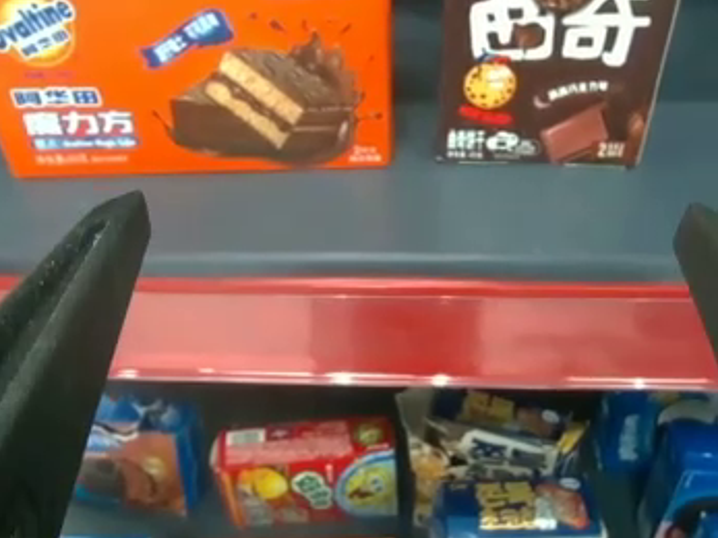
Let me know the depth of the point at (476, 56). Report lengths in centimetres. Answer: About 30.5 cm from the camera.
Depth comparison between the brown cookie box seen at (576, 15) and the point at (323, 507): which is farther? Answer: The point at (323, 507) sits farther back.
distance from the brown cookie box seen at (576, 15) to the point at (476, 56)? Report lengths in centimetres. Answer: 4.5 cm or so.
